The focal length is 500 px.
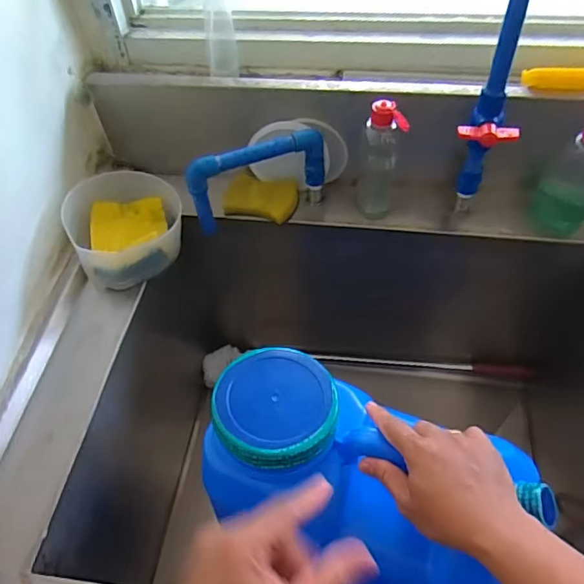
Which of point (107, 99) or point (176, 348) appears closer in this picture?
point (107, 99)

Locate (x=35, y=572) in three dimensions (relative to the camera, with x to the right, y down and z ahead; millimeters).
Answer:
(-231, 252, 453)

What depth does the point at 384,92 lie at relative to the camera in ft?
2.10

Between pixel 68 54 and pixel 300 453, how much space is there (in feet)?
1.96

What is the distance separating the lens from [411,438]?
419 millimetres

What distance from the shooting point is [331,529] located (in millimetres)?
466

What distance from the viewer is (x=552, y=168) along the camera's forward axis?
0.63 metres

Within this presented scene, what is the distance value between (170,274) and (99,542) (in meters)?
0.43

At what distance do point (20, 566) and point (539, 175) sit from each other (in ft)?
2.36

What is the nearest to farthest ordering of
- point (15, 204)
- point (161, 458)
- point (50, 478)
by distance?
point (50, 478) → point (15, 204) → point (161, 458)

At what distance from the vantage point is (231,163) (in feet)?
2.01

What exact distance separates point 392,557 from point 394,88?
531 millimetres

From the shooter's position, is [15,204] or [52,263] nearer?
[15,204]

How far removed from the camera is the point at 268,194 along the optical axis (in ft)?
2.34

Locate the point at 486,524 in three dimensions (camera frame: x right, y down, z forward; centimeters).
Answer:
(14.0, 16.7, 36.3)

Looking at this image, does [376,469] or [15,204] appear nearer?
[376,469]

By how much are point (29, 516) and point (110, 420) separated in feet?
0.42

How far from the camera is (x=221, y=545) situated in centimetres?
30.2

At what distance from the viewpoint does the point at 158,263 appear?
0.64m

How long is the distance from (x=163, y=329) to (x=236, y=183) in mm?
311

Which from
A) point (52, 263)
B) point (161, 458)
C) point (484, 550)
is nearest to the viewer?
point (484, 550)

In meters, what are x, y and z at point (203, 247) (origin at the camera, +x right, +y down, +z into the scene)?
(-0.165, -0.083, 0.933)

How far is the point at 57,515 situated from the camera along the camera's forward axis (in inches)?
19.03
